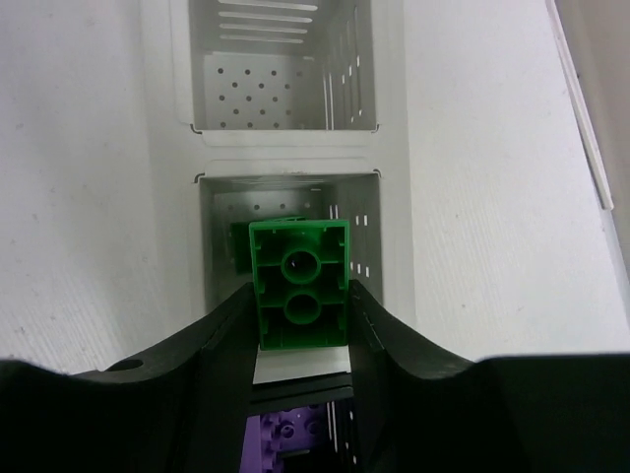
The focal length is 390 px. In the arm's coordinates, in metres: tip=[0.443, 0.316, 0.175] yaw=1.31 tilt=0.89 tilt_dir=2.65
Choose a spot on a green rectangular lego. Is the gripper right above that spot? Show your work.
Green rectangular lego: at (300, 258)
Where the gripper would land: (303, 289)
Gap right in the picture ≈ -0.003 m
Gap up in the picture ≈ 0.013 m
Picture right, in the arm's axes = (cos(yaw), sin(yaw)) = (cos(1.31), sin(1.31)) = (0.258, 0.966)
Picture up, in the arm's axes = (-sin(yaw), cos(yaw)) = (-0.966, 0.258)
Move = gap right · picture right + gap up · picture up = -0.003 · (0.258, 0.966) + 0.013 · (-0.966, 0.258) = (-0.013, 0.000) m
Target = tip + move = (0.443, 0.316) + (-0.013, 0.000) = (0.430, 0.316) m
Length of the move = √((-0.013)² + 0.000²) = 0.013 m
Lined up (within 0.02 m)? 0.013 < 0.02, so yes
